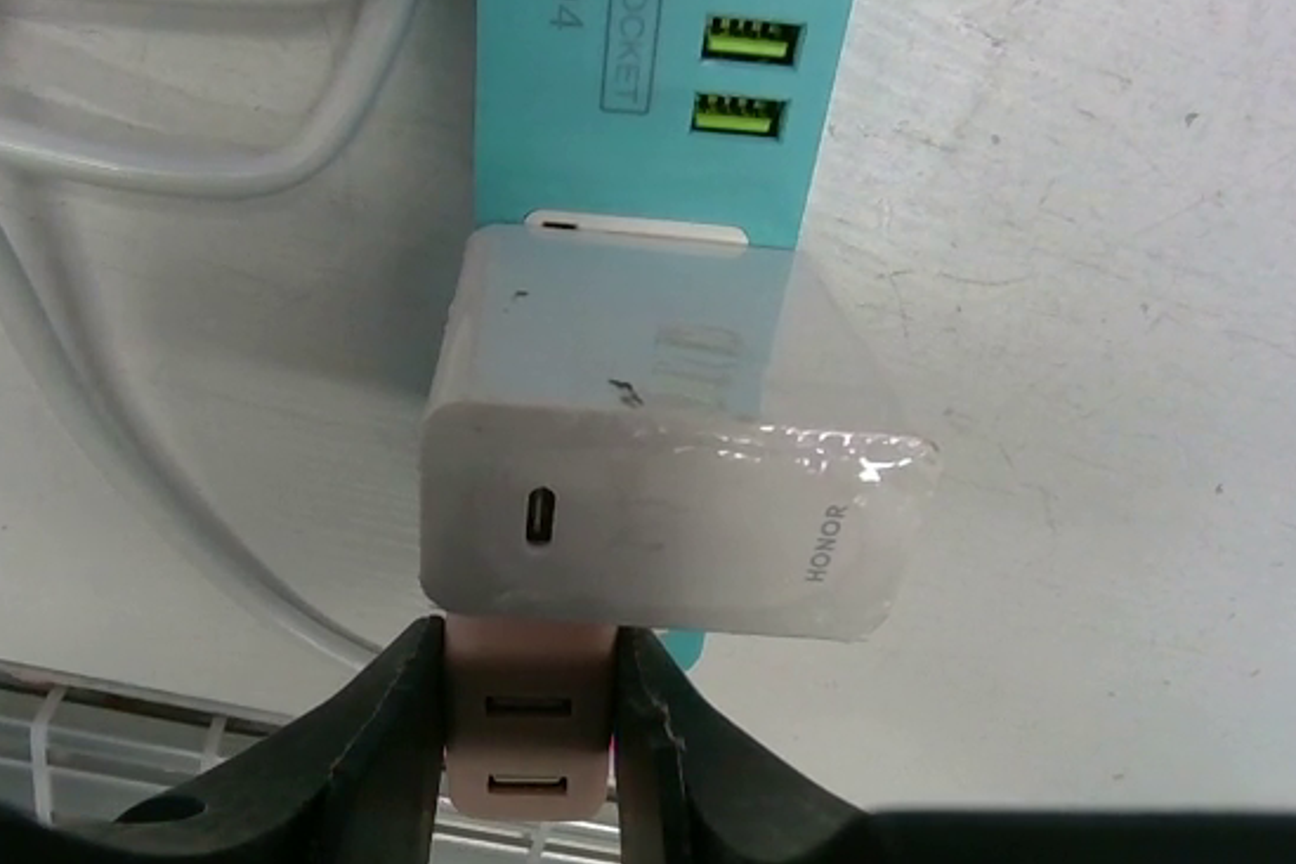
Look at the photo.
Question: The teal power strip stays where it is. Does the white charger need to move up or down in the image to get there?
Answer: Up.

Question: Check this for me: is the white charger wider than 10 centimeters? Answer yes or no.
Answer: No.

